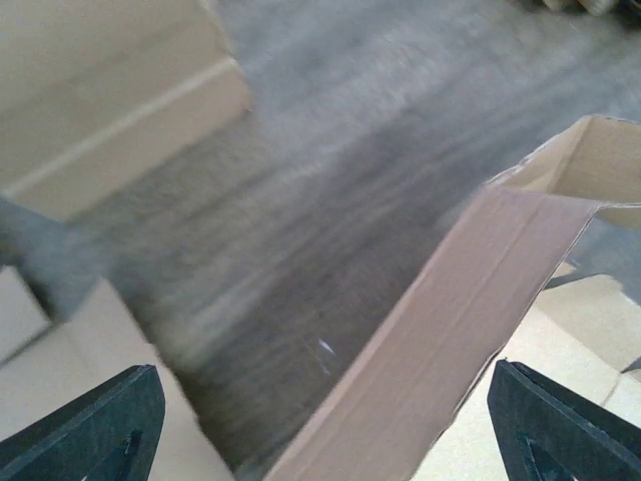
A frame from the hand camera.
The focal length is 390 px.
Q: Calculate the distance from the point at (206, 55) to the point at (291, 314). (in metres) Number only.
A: 0.189
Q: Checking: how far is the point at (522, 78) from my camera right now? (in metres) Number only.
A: 0.340
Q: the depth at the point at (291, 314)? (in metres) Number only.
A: 0.296
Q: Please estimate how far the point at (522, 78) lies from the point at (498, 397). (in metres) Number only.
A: 0.335
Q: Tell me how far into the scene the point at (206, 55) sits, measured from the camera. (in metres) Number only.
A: 0.258
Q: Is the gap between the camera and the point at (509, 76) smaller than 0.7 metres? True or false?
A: true
